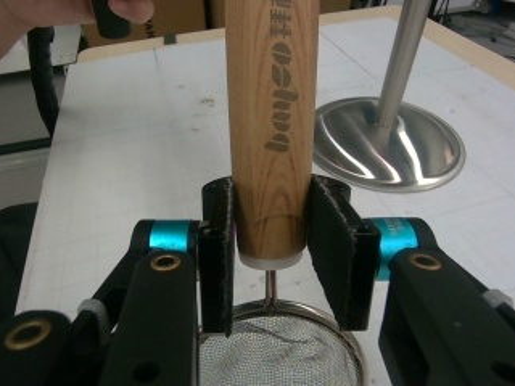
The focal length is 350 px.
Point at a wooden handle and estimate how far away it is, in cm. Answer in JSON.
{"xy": [271, 26], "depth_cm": 8.3}
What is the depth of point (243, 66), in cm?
8.8
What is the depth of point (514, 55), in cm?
195.9
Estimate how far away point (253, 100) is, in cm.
8.9
